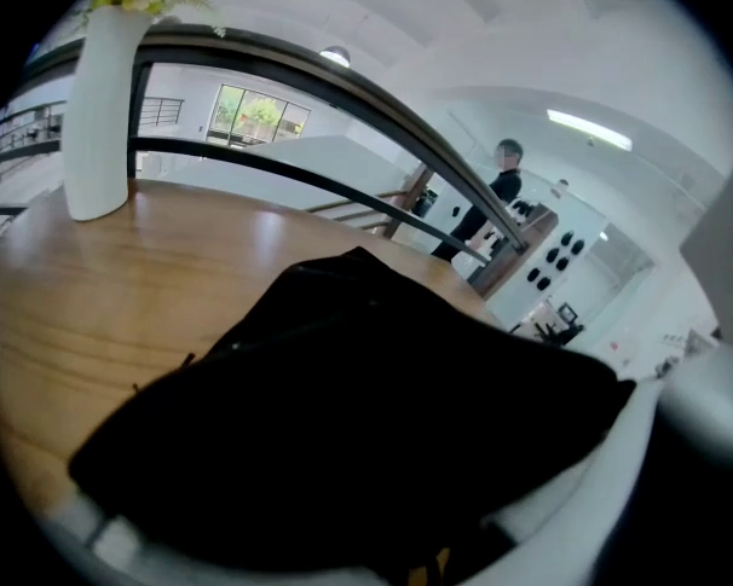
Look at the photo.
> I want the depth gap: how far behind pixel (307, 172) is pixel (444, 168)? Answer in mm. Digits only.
75
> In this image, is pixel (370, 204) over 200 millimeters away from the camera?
yes
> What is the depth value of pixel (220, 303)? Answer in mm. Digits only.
134
